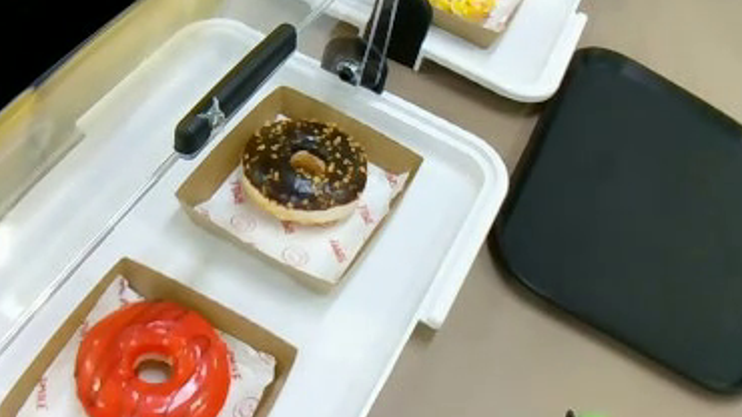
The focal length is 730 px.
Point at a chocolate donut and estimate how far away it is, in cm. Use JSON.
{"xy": [303, 169], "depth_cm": 52.4}
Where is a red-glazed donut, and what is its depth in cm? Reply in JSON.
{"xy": [175, 409], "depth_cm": 39.3}
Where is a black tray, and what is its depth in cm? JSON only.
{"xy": [638, 223], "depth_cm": 58.6}
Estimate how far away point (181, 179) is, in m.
0.496
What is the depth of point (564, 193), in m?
0.591
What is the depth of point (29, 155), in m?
0.307
